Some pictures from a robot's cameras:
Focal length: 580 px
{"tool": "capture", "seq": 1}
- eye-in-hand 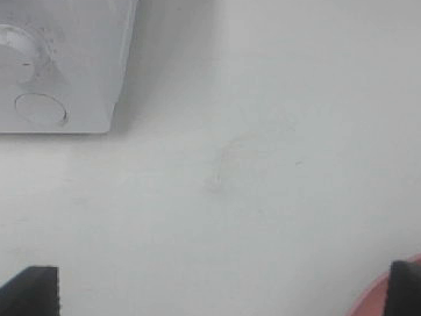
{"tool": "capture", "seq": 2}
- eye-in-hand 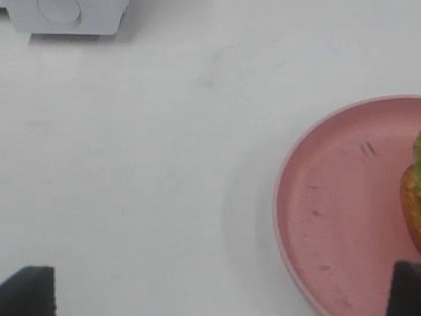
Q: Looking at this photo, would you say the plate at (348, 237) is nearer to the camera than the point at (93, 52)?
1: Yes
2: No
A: 1
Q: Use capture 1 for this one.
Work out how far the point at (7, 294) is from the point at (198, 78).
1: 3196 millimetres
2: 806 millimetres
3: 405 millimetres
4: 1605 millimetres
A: 3
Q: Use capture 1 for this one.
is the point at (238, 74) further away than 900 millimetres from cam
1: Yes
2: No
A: 2
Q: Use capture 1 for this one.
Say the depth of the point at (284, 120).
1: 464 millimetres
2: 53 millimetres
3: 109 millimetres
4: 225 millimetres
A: 1
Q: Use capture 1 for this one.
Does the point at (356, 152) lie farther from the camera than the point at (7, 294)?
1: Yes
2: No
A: 1
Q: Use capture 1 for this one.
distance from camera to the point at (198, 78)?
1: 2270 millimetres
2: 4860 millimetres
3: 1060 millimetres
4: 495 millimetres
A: 4
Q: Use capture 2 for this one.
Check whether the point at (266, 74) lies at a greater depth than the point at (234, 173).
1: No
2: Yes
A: 2
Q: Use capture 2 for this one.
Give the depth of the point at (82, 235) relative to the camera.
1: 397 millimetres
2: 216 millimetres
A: 1
